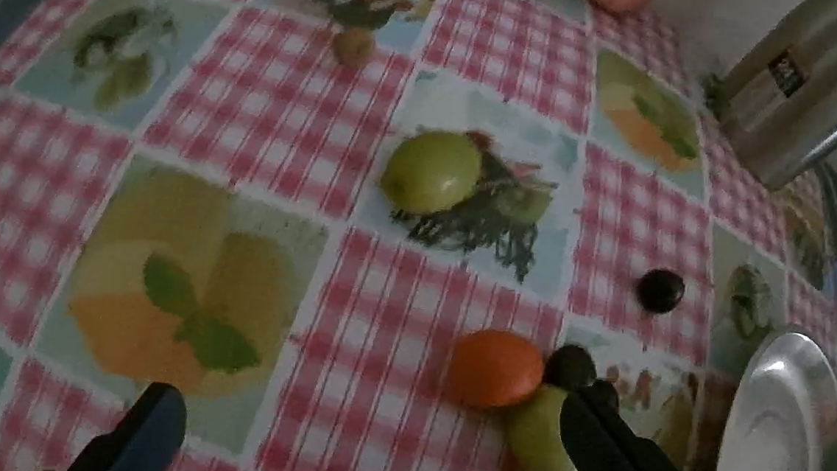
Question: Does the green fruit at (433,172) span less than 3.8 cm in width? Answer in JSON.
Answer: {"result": false}

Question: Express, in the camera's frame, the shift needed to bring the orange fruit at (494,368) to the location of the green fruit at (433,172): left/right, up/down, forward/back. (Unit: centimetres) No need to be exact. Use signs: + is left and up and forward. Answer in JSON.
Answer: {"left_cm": 2, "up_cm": 8, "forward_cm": 3}

